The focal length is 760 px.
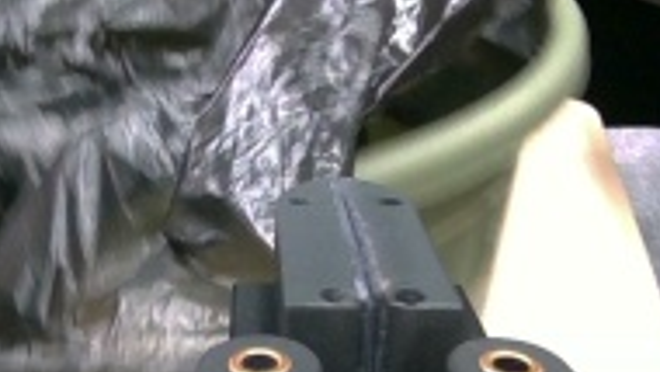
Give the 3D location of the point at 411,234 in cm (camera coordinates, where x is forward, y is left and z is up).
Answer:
(9.7, -1.0, -0.6)

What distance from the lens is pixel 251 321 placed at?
0.090 metres

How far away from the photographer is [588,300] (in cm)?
40.3

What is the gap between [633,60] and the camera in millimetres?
1378

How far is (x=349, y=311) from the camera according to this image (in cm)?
8.1

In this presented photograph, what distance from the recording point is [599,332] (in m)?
0.383

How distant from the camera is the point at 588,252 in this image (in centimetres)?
43.9

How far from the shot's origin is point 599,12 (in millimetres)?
1332

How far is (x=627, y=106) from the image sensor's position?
4.696 feet

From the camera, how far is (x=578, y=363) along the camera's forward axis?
0.365m
